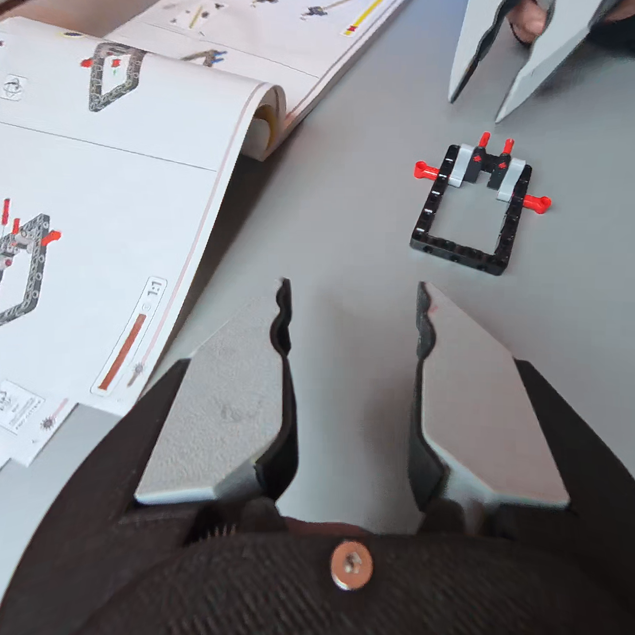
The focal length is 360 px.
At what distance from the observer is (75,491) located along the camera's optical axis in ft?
0.22

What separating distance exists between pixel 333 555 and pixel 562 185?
26.2cm

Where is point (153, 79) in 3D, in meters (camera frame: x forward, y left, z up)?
(0.222, 0.094, 0.140)

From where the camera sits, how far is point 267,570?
0.05 meters

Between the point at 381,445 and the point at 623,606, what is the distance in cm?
11.7

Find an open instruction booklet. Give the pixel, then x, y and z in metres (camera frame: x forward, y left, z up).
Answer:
(91,190), at (0.216, 0.124, 0.072)

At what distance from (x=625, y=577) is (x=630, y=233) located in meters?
0.23

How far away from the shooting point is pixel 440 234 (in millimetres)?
209

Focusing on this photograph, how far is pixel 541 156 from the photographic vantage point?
23.1cm

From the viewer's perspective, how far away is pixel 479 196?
0.22 meters

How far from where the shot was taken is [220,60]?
29.2 centimetres

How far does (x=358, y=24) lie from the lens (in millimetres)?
309

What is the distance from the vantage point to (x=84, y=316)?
0.20 m

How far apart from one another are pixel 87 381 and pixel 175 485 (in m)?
0.14

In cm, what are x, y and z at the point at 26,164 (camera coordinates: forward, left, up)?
(22.8, 16.5, 8.9)

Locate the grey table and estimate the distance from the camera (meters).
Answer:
(344, 176), 0.236 meters
